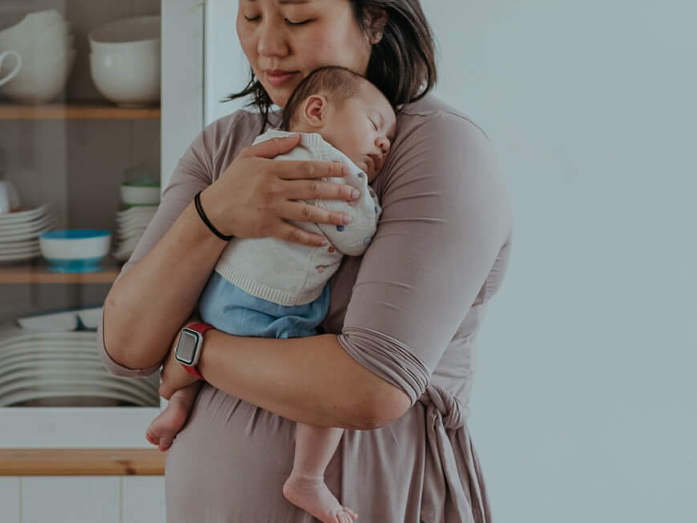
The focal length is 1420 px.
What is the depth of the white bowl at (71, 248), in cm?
230.1
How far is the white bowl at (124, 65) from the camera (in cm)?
228.5
